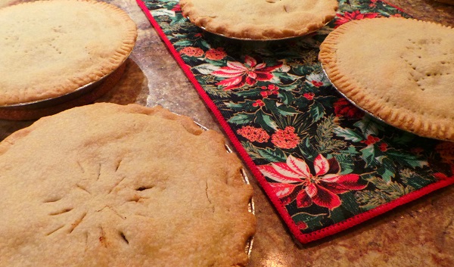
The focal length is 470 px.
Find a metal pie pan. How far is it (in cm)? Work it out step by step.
Location: (371, 113)
Edges: (320, 63), (446, 139)
Size in pixels = sqrt((446 - 320)^2 + (139 - 63)^2) = 147 px
Actual size: about 18.5 cm
Depth = focal length * actual size / size in pixels = 470 * 18.5 / 147 = 59.1 cm
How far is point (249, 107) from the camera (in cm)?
66.1
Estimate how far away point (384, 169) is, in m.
0.581
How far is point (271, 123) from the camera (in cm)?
63.7
